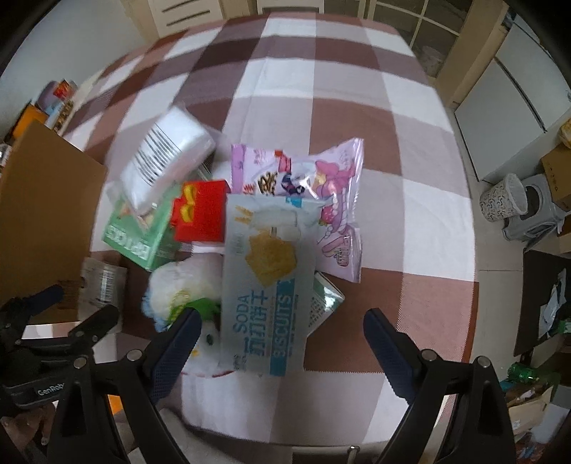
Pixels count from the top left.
the biscuit packet @ [263, 279] measured width - 56 mm
the biscuit packet @ [263, 279] distance from lens - 131 mm
distance between the plush toy @ [186, 288] and the biscuit packet @ [263, 279] - 57 mm
